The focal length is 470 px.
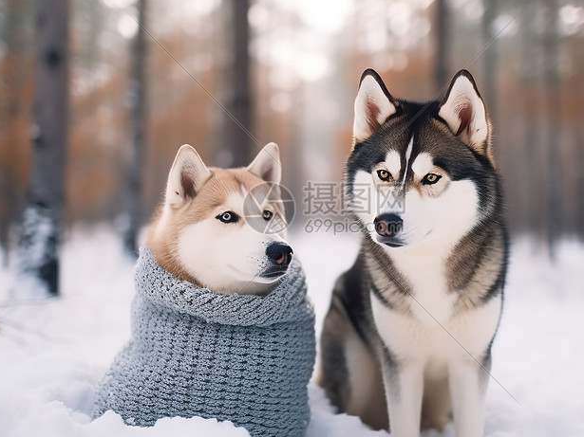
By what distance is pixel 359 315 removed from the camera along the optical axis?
2.68 m

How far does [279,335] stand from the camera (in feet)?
7.15

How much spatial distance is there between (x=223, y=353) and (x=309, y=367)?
0.52 metres

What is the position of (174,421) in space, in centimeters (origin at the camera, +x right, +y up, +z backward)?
(-47, -81, -194)

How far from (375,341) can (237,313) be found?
2.87 feet

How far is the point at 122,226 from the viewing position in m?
10.4

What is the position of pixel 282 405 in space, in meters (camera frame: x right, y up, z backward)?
(-0.04, -0.84, -2.16)

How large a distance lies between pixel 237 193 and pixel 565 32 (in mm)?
11261

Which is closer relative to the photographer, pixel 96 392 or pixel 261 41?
pixel 96 392

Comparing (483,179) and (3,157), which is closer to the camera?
(483,179)

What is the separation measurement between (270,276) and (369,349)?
93 centimetres

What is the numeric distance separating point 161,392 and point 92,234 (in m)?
17.8

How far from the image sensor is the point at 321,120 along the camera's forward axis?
23112 millimetres

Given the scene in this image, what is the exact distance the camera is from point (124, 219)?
10.2m

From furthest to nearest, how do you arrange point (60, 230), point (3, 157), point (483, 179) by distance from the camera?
point (3, 157) → point (60, 230) → point (483, 179)

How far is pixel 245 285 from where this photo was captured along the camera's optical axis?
7.12ft

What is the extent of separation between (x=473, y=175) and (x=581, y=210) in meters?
15.1

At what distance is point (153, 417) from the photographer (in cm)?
206

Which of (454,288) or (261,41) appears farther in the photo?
(261,41)

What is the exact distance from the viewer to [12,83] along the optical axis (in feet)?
28.0

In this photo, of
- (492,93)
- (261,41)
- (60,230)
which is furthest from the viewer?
(261,41)

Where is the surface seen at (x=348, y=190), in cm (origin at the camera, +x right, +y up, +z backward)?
(28, 14, -233)

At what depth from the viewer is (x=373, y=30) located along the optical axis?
1357cm
